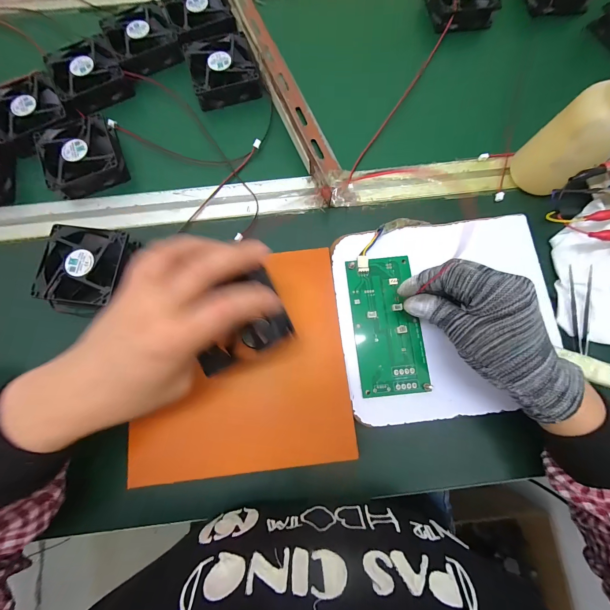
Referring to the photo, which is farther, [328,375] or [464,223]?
[464,223]

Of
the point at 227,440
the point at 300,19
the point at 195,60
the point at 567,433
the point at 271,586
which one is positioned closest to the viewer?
the point at 271,586

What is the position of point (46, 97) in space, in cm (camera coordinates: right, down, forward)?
(-31.0, -24.9, 34.3)

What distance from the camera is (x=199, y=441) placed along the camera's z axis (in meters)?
0.265

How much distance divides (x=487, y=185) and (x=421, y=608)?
15.24 inches

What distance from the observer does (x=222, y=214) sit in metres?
0.330

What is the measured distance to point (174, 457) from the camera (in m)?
0.259

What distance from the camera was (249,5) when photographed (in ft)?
1.286

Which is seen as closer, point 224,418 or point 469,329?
point 469,329

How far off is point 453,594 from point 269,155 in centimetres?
43.5

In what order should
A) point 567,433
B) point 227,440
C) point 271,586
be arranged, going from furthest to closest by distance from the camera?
point 227,440
point 567,433
point 271,586

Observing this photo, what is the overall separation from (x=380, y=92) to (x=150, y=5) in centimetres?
35.4

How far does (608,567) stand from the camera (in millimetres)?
232

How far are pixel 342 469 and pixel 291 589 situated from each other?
9.8 centimetres

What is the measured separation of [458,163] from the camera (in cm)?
34.1

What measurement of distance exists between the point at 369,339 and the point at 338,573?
173 millimetres

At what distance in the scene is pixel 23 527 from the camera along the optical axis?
0.199 metres

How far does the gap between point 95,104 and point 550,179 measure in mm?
534

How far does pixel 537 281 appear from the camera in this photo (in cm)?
29.4

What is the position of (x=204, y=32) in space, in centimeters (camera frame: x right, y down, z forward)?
(-12.6, -34.4, 36.1)

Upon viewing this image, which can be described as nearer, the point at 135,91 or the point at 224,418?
the point at 224,418

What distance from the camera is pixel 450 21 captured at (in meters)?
0.375

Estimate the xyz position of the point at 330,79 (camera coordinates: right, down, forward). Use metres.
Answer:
(0.043, -0.379, 0.481)
